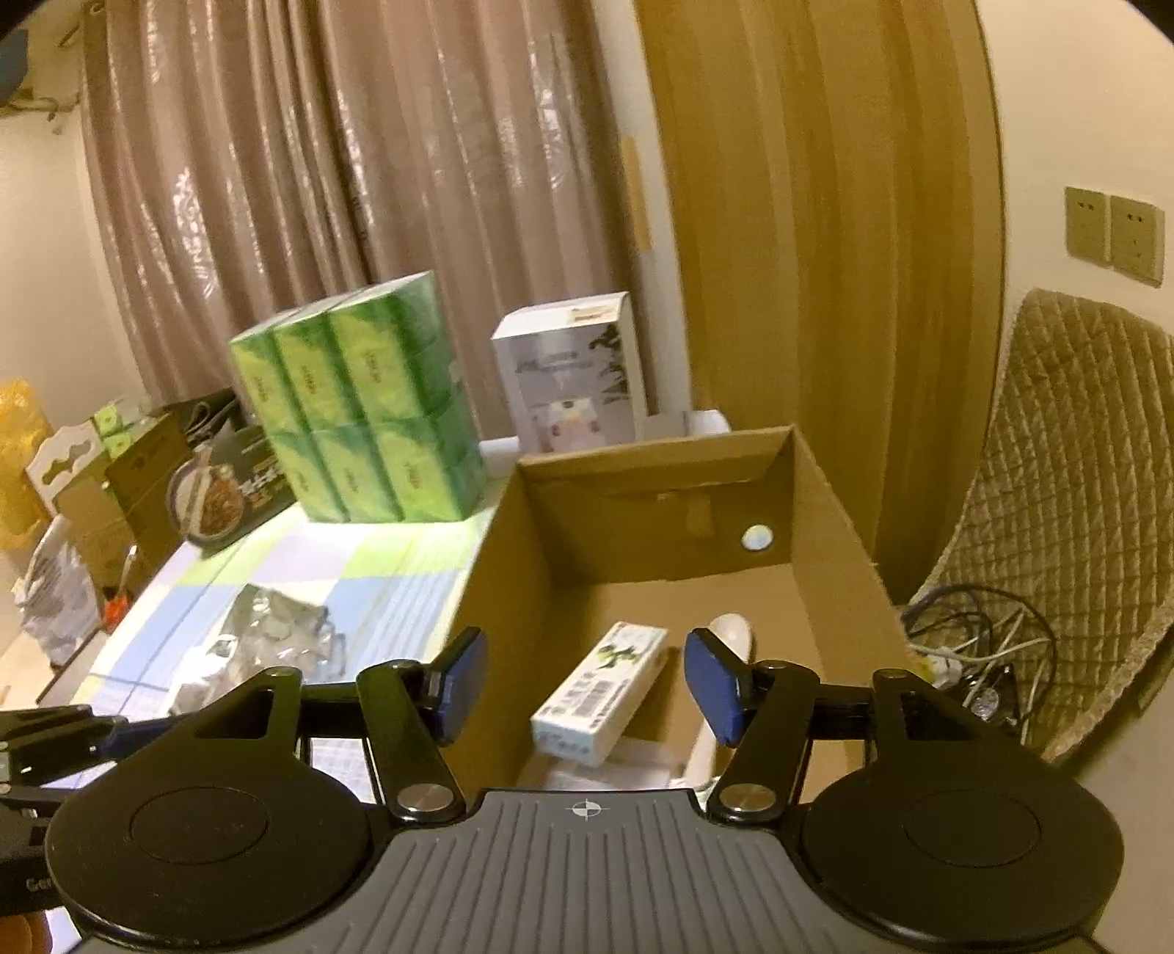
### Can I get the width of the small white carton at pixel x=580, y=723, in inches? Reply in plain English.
The true width of the small white carton at pixel x=580, y=723 is 1.8 inches.

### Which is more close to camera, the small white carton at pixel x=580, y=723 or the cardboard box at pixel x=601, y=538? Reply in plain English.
Measured from the camera, the closer of the small white carton at pixel x=580, y=723 and the cardboard box at pixel x=601, y=538 is the small white carton.

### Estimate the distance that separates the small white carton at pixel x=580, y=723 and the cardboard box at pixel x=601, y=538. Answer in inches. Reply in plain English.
The distance of the small white carton at pixel x=580, y=723 from the cardboard box at pixel x=601, y=538 is about 7.3 inches.

